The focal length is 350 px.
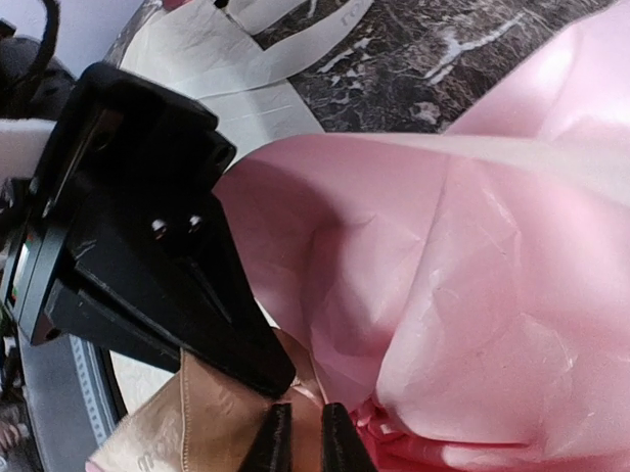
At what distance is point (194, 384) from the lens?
3.29 inches

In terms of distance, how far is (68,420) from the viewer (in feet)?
1.20

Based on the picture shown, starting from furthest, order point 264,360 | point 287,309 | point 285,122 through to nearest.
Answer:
1. point 285,122
2. point 287,309
3. point 264,360

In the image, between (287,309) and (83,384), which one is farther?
(83,384)

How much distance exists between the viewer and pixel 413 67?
0.17 meters

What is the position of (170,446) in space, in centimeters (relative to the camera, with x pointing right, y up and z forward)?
(-3.8, -5.5, 7.5)

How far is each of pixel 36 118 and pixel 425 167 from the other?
131mm

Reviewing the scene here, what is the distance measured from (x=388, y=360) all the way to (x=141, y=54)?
1.330ft

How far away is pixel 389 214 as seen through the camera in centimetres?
10.6

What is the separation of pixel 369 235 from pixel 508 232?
0.05 meters

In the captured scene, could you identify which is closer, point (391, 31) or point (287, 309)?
point (287, 309)

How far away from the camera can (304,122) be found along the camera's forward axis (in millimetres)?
205

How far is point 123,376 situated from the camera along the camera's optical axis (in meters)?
0.28

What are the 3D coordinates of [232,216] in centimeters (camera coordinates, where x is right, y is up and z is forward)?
(-3.3, 0.8, 13.7)

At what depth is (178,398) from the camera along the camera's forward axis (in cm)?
7.9

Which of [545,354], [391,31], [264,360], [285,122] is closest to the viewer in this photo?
[545,354]

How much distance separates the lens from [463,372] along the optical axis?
82mm

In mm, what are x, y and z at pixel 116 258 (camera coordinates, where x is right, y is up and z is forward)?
(-52, -6, 81)

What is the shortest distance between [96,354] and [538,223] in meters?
0.40

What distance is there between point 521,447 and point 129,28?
626 millimetres

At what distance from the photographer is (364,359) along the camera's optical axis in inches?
4.32

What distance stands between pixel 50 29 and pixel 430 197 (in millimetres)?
155

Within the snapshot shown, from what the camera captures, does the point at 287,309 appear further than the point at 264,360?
Yes
